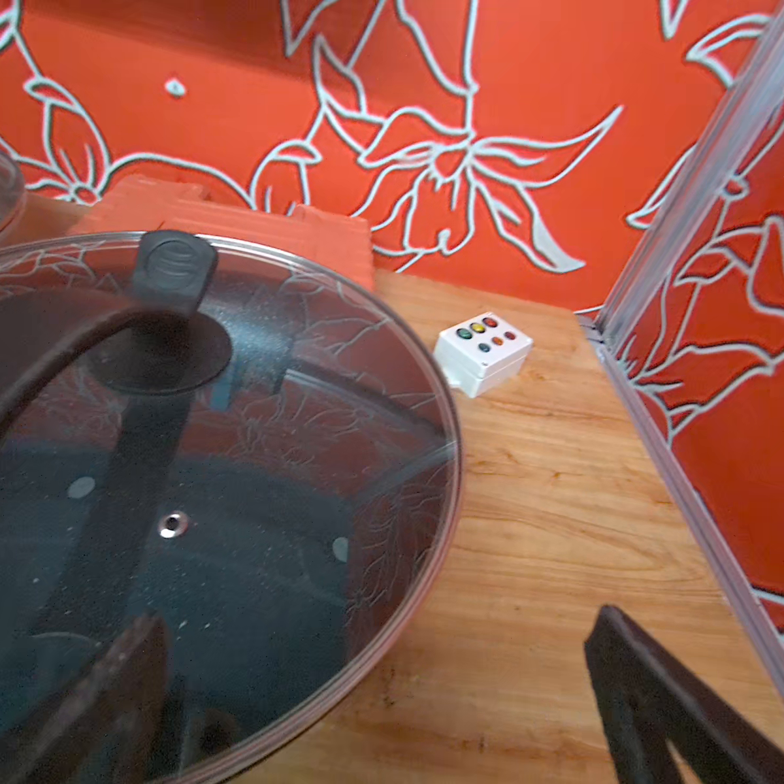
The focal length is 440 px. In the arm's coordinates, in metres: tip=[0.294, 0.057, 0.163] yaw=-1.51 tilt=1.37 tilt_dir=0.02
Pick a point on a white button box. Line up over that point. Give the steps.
White button box: pixel (482, 349)
Going straight down, the gripper lands: below the picture
Error right in the picture ≈ 0.115 m
Error up in the picture ≈ 0.294 m
Picture right, in the arm's axes = (cos(yaw), sin(yaw)) = (cos(-1.51), sin(-1.51)) = (0.061, -0.998)
Picture up, in the arm's axes = (-sin(yaw), cos(yaw)) = (0.998, 0.061)
Move = error right × picture right + error up × picture up = 0.115 × (0.061, -0.998) + 0.294 × (0.998, 0.061) = (0.300, -0.097) m
Goal = tip + move = (0.294, 0.057) + (0.300, -0.097) = (0.594, -0.040) m
Distance to move = √(0.300² + (-0.097)²) = 0.315 m
Lined up already (within 0.02 m)? 0.315 ≥ 0.02, so no
